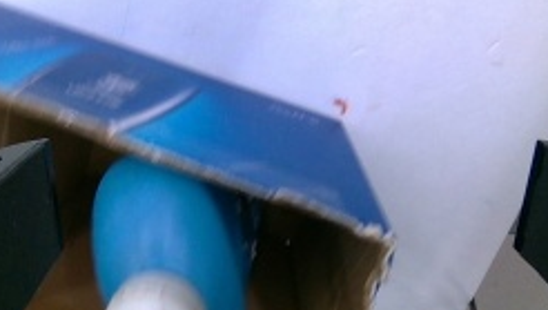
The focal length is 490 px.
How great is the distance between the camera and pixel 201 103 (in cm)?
23.9

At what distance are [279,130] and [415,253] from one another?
0.171m

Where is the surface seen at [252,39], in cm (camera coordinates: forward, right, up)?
(30.9, -1.4, 7.4)

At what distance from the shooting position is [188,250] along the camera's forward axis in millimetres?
169

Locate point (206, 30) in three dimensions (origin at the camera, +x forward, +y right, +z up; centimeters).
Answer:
(30.6, -4.4, 8.0)

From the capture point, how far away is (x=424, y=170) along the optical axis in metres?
0.338

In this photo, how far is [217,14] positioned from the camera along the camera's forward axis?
30.3 centimetres

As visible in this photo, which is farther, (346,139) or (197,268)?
(346,139)

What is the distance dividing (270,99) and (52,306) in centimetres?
17.5

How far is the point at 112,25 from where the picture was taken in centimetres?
30.5

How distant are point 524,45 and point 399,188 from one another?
0.120m

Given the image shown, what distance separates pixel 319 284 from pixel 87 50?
0.178 meters

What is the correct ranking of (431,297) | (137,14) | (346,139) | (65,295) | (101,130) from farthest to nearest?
(431,297), (137,14), (346,139), (65,295), (101,130)

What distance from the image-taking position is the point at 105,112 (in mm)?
175

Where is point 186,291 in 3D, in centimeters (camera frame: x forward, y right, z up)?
(16.0, -2.9, -4.5)

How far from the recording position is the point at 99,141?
1.049ft

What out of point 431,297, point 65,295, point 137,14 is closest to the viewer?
point 65,295

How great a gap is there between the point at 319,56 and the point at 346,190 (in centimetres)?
14.2

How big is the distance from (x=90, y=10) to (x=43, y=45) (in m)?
0.075

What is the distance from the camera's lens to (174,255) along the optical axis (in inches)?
6.56

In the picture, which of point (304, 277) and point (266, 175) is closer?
point (266, 175)

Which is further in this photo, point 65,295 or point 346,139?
point 346,139

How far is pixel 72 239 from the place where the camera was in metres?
0.261
